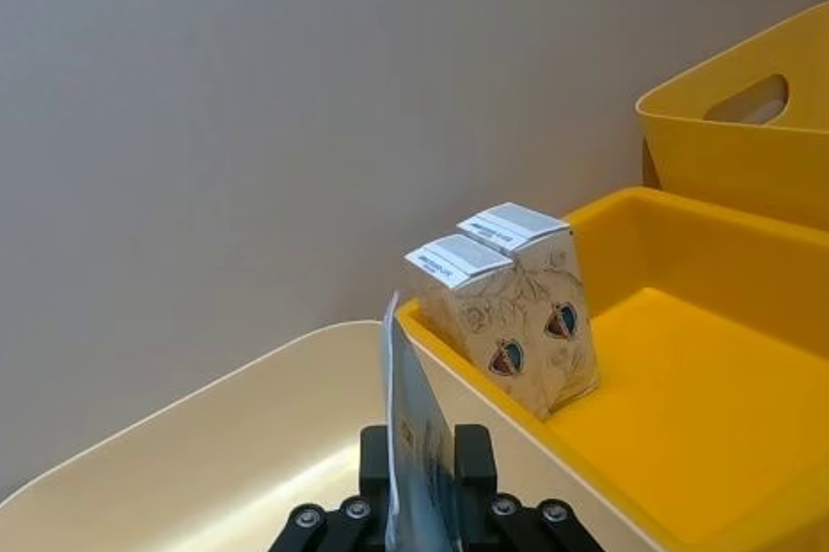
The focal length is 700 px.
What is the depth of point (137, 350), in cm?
36.8
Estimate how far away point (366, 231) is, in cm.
39.5
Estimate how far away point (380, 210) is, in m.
0.39
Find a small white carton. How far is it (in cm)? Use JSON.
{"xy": [535, 240], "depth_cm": 34.2}
